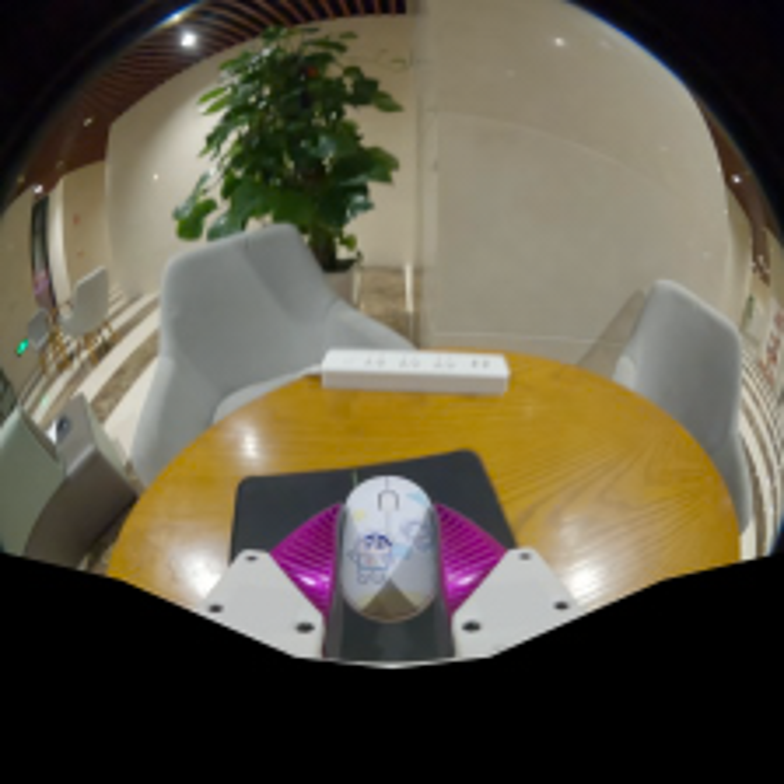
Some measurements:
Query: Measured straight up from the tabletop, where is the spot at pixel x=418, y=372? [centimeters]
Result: 2.8
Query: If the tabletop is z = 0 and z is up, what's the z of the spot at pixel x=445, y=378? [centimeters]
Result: 2.2
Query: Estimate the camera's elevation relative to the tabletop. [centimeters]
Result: 24.2
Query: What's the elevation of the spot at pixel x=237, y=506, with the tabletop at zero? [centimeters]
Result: 0.0
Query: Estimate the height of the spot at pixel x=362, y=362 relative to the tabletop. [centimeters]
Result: 3.0
